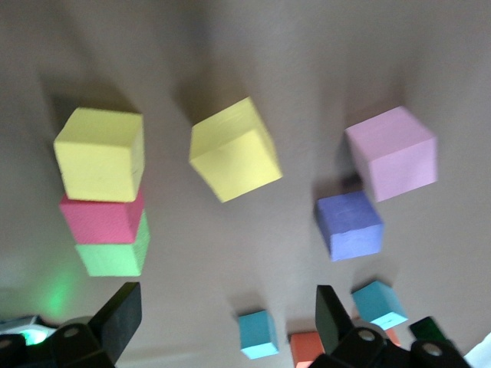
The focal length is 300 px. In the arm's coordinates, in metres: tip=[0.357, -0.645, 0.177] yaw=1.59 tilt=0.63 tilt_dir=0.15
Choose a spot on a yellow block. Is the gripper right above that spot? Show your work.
Yellow block: at (232, 153)
Going straight down, the gripper lands at: (220, 164)
Gap right in the image ≈ 0.011 m
Gap up in the image ≈ 0.011 m
Image right, in the arm's axes = (cos(yaw), sin(yaw)) = (cos(1.59), sin(1.59)) = (-0.019, 1.000)
Image up, in the arm's axes = (-sin(yaw), cos(yaw)) = (-1.000, -0.019)
Move = gap right × image right + gap up × image up = 0.011 × (-0.019, 1.000) + 0.011 × (-1.000, -0.019) = (-0.011, 0.011) m
Target = tip + move = (0.357, -0.645) + (-0.011, 0.011) = (0.346, -0.634) m
Length of the move = √((-0.011)² + 0.011²) = 0.016 m
Lined up (within 0.02 m)? 0.016 < 0.02, so yes
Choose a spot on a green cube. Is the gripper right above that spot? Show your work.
Green cube: at (104, 260)
Going straight down, the gripper lands at: (220, 164)
Gap right in the image ≈ -0.138 m
Gap up in the image ≈ -0.121 m
Image right, in the arm's axes = (cos(yaw), sin(yaw)) = (cos(1.59), sin(1.59)) = (-0.019, 1.000)
Image up, in the arm's axes = (-sin(yaw), cos(yaw)) = (-1.000, -0.019)
Move = gap right × image right + gap up × image up = -0.138 × (-0.019, 1.000) + (-0.121) × (-1.000, -0.019) = (0.124, -0.136) m
Target = tip + move = (0.357, -0.645) + (0.124, -0.136) = (0.481, -0.781) m
Length of the move = √(0.124² + (-0.136)²) = 0.184 m
Lined up (within 0.02 m)? 0.184 ≥ 0.02, so no
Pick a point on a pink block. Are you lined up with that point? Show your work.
Pink block: at (393, 147)
Going straight down, the gripper lands at: (220, 164)
Gap right in the image ≈ 0.159 m
Gap up in the image ≈ 0.002 m
Image right, in the arm's axes = (cos(yaw), sin(yaw)) = (cos(1.59), sin(1.59)) = (-0.019, 1.000)
Image up, in the arm's axes = (-sin(yaw), cos(yaw)) = (-1.000, -0.019)
Move = gap right × image right + gap up × image up = 0.159 × (-0.019, 1.000) + 0.002 × (-1.000, -0.019) = (-0.005, 0.159) m
Target = tip + move = (0.357, -0.645) + (-0.005, 0.159) = (0.352, -0.486) m
Length of the move = √((-0.005)² + 0.159²) = 0.159 m
Lined up (within 0.02 m)? 0.159 ≥ 0.02, so no
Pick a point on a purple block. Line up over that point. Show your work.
Purple block: at (350, 224)
Going straight down, the gripper lands at: (220, 164)
Gap right in the image ≈ 0.145 m
Gap up in the image ≈ -0.109 m
Image right, in the arm's axes = (cos(yaw), sin(yaw)) = (cos(1.59), sin(1.59)) = (-0.019, 1.000)
Image up, in the arm's axes = (-sin(yaw), cos(yaw)) = (-1.000, -0.019)
Move = gap right × image right + gap up × image up = 0.145 × (-0.019, 1.000) + (-0.109) × (-1.000, -0.019) = (0.106, 0.147) m
Target = tip + move = (0.357, -0.645) + (0.106, 0.147) = (0.463, -0.498) m
Length of the move = √(0.106² + 0.147²) = 0.181 m
Lined up to begin with (within 0.02 m)? 0.181 ≥ 0.02, so no
